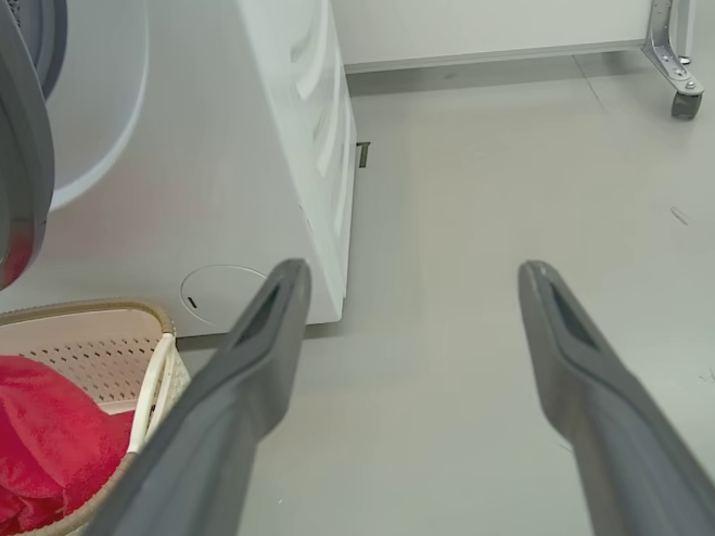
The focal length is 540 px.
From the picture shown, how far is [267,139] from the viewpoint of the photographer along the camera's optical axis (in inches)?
17.25

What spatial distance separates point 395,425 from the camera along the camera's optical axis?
21.27 inches

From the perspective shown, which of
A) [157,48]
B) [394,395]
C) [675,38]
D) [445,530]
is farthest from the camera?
[675,38]

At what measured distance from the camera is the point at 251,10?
14.61 inches

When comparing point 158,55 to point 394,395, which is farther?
point 394,395

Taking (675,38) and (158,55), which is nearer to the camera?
(158,55)

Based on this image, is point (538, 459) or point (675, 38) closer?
point (538, 459)

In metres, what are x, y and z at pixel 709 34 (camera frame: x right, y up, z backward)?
(0.740, 0.491, -1.037)

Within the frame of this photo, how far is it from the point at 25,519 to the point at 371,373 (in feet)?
1.067

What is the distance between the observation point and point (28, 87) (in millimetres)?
280

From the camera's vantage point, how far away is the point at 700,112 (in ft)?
2.779

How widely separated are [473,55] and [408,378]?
0.669 m

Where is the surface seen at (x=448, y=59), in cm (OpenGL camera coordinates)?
(17.1, 39.6, -97.9)

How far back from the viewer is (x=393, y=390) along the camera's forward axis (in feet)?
1.870

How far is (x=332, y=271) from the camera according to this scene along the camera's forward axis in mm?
588

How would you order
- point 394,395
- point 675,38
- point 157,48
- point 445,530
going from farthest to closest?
point 675,38 → point 394,395 → point 445,530 → point 157,48

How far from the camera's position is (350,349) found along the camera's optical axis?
0.616 metres

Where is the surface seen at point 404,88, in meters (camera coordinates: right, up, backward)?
(0.093, 0.363, -1.055)

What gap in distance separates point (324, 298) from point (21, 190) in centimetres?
32.3

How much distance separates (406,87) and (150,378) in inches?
32.15

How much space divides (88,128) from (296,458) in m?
0.354

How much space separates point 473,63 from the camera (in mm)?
1090

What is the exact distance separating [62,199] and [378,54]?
67.2 cm
